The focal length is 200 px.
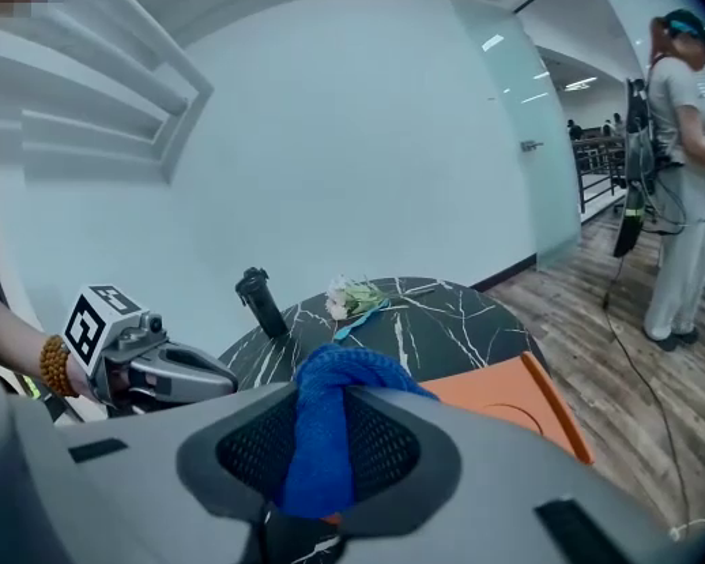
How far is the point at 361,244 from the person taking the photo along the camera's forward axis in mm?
1278

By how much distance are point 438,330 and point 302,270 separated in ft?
3.29

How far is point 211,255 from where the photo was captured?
110.9 centimetres

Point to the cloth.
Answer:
(324, 431)

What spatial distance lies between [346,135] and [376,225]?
1.867 ft

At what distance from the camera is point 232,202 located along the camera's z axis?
105.0 cm

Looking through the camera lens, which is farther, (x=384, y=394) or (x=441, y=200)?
(x=441, y=200)

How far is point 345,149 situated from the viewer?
1086 millimetres

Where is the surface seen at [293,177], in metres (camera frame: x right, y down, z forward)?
(-0.330, -0.606, 1.081)

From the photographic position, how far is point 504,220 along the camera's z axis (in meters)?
1.40

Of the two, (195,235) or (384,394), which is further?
(195,235)

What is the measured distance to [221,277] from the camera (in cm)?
115.9

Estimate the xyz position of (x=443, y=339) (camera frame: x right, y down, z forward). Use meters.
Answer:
(0.171, 0.107, 0.368)

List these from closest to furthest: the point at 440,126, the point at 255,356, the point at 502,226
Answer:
the point at 255,356, the point at 440,126, the point at 502,226

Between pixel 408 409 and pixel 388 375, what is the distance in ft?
0.12

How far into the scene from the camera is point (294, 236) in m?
1.18

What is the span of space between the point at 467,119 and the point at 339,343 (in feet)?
5.42

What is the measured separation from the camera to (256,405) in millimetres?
65
